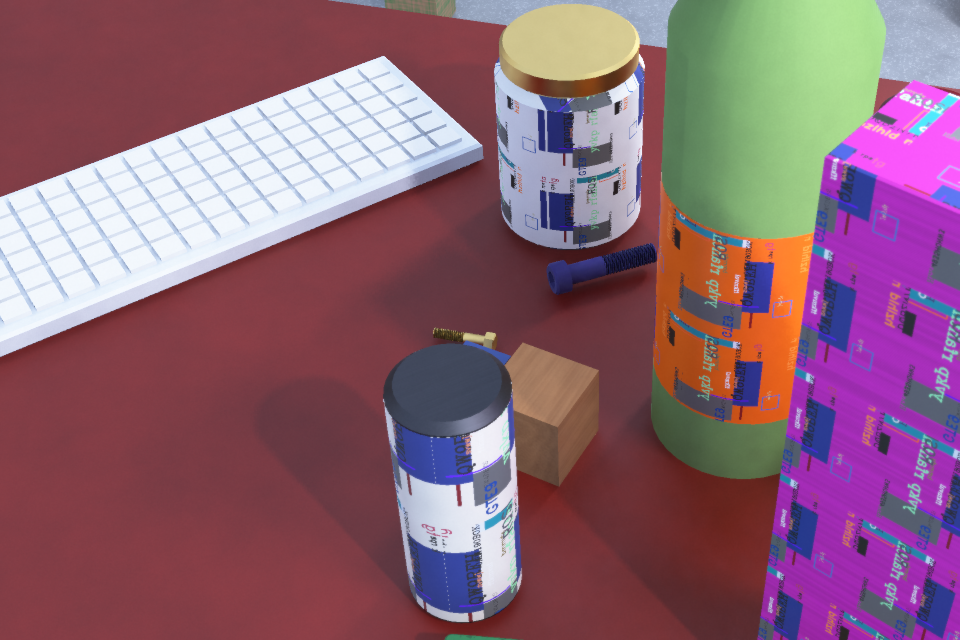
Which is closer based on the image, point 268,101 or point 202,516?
point 202,516

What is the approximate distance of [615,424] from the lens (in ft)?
2.43

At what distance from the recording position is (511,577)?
0.65 metres

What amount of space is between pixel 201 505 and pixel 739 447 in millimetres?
269

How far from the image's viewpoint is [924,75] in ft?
7.83

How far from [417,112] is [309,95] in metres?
0.08

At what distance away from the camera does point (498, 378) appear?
58.1 centimetres

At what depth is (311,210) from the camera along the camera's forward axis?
2.835 feet

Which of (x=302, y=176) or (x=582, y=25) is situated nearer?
(x=582, y=25)

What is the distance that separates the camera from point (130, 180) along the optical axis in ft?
2.92

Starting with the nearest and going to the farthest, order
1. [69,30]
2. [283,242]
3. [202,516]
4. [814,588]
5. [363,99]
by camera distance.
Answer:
[814,588] < [202,516] < [283,242] < [363,99] < [69,30]

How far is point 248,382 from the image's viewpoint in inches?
30.62

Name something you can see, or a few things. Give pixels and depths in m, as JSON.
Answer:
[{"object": "bolt", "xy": [470, 337], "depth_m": 0.785}]

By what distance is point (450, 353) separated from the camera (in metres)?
0.59

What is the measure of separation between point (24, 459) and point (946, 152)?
1.675 feet

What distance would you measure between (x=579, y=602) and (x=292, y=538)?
0.14m

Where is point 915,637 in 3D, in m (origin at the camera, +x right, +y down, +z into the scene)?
(0.159, 0.116, 0.520)

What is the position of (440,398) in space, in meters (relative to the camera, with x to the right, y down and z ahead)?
(-0.016, 0.032, 0.575)
